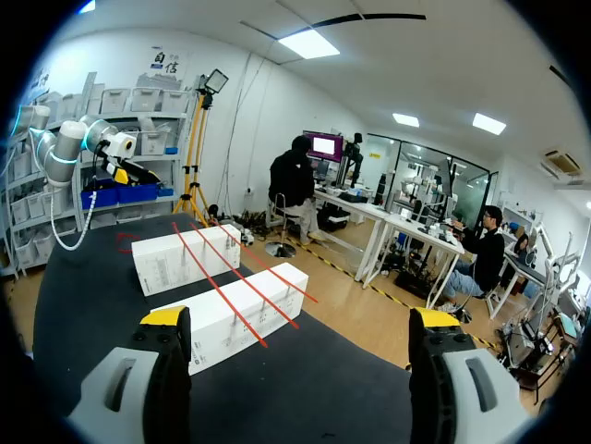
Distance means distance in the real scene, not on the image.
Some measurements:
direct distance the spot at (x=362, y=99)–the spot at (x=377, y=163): 8 feet
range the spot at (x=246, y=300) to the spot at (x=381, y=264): 7 feet
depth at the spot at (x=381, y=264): 7 feet
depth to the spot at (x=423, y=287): 6 feet
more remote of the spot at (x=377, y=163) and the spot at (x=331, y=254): the spot at (x=377, y=163)
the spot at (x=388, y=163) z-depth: 17 feet
